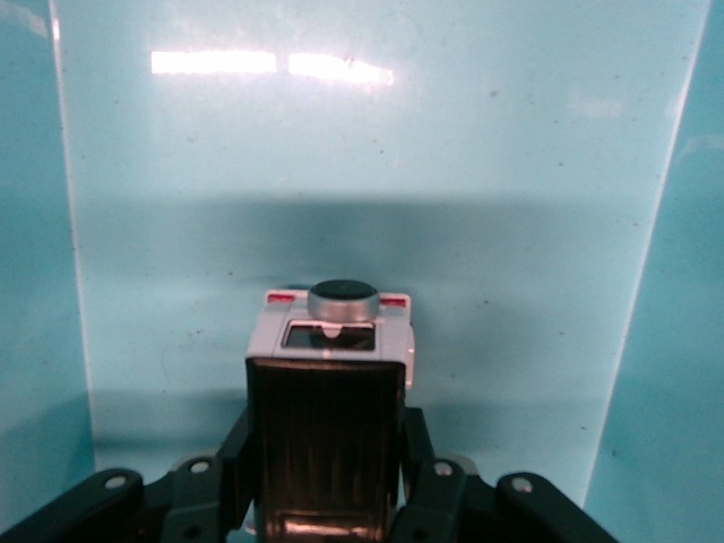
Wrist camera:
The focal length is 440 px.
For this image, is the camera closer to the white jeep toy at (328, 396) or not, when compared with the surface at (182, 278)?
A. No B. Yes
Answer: B.
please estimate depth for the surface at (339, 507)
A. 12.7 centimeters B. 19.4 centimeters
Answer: A.
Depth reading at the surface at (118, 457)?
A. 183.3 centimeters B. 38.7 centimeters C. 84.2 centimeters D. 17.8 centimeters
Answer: D.
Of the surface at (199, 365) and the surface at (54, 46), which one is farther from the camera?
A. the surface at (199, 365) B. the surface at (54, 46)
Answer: A.
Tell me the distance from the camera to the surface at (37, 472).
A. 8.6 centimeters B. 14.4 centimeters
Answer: B.
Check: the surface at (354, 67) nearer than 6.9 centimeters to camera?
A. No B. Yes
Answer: A.
